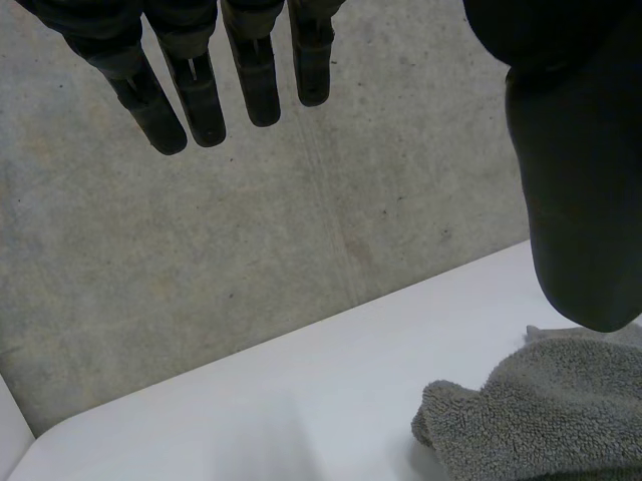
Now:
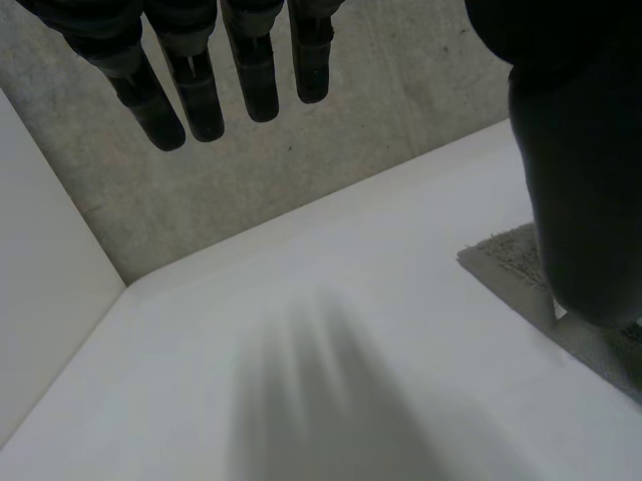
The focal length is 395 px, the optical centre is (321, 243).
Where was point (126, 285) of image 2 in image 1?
[36, 435]
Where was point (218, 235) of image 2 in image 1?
[147, 380]
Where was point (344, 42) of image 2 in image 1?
[291, 202]
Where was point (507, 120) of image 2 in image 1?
[441, 273]
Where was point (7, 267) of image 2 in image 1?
out of view
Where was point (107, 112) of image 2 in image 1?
[43, 255]
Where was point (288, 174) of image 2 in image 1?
[227, 320]
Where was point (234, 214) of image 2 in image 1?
[167, 358]
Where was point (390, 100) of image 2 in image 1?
[332, 255]
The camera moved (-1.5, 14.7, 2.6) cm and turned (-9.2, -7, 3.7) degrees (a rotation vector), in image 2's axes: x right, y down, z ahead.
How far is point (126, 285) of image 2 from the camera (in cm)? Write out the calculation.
Same point in image 1: (36, 435)
Lens distortion: small
Without the rotation = (36, 435) rotated by (9.2, 7, -3.7) degrees = (127, 365)
Disparity in y = 365 - 285 = 80 px
Pixels from centre = 365 - 243 = 122 px
Depth = (focal length × move down - pixels from centre × move ahead) / disparity = (395 × 14.7 - 122 × 2.6) / 80 = (5806.5 - 317.2) / 80 = 5489.3 / 80 = 68.6 cm
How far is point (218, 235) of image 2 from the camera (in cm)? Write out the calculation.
Same point in image 1: (147, 380)
Lens distortion: small
Without the rotation = (147, 380) rotated by (9.2, 7, -3.7) degrees = (214, 316)
Disparity in y = 316 - 235 = 81 px
Pixels from centre = 316 - 243 = 73 px
Depth = (focal length × move down - pixels from centre × move ahead) / disparity = (395 × 14.7 - 73 × 2.6) / 81 = (5806.5 - 189.8) / 81 = 5616.7 / 81 = 69.3 cm
